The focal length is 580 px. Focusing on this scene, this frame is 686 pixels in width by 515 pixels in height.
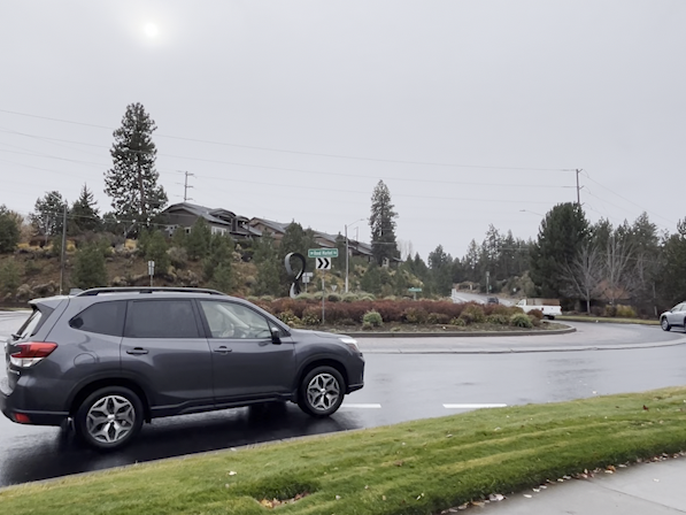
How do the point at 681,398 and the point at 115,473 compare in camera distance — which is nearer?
the point at 115,473

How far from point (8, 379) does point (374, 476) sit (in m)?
4.11

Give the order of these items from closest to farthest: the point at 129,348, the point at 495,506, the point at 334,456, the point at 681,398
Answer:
the point at 495,506
the point at 334,456
the point at 129,348
the point at 681,398

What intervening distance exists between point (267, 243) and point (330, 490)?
49824 millimetres

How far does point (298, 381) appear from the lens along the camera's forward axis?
24.8ft

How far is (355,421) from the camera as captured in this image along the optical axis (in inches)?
302

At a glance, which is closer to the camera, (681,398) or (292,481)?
(292,481)

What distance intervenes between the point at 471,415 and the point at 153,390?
3.86 m

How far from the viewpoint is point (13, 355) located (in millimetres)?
5909

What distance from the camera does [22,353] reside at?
5862 millimetres

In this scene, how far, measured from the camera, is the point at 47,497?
4.14m

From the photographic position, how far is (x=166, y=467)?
5.07 m

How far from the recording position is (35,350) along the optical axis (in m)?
5.86

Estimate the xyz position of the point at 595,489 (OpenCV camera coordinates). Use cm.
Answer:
(202, 186, 476)

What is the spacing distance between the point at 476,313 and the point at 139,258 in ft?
108

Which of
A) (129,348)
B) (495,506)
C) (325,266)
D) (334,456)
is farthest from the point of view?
(325,266)

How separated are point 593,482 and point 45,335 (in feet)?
17.7

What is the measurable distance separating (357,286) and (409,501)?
56.8 meters

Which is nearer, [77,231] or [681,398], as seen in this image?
[681,398]

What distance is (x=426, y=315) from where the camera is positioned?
2323 cm

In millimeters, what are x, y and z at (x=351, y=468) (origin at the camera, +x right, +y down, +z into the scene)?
(62, 1726, 4787)

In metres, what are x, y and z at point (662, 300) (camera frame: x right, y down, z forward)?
(24.20, 3.27, 45.27)

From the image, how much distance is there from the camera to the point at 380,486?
431 cm
